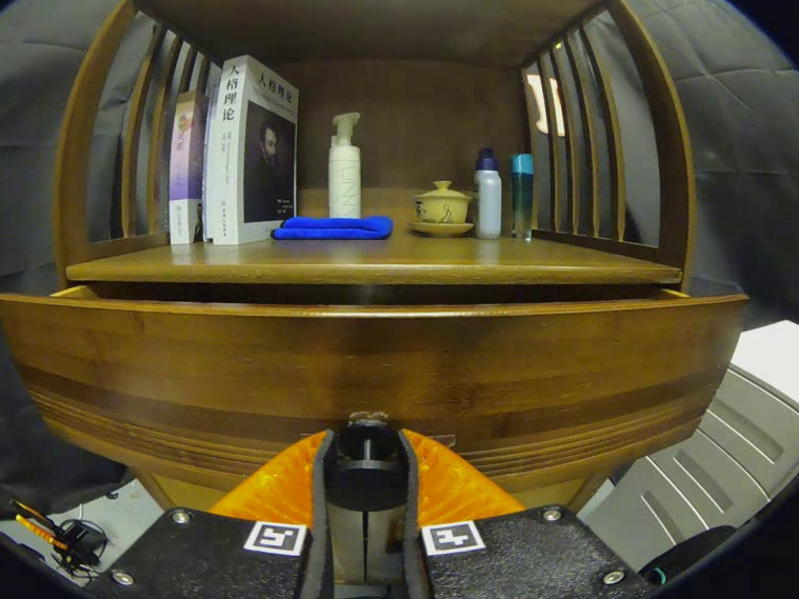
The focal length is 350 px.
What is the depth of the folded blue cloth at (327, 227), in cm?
43.6
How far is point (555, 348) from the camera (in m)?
0.141
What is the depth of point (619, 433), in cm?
15.6
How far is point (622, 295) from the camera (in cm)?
22.6
